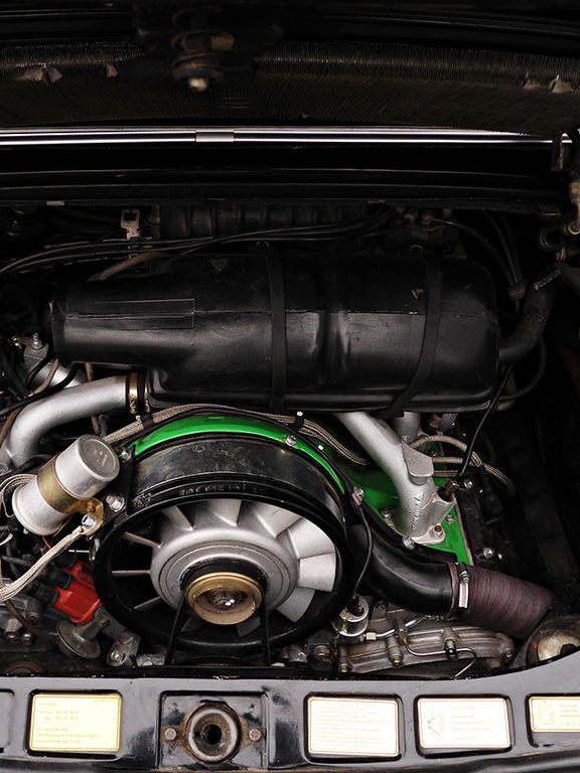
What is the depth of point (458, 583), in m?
0.92
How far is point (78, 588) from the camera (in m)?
0.92
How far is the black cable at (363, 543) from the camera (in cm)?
93.3
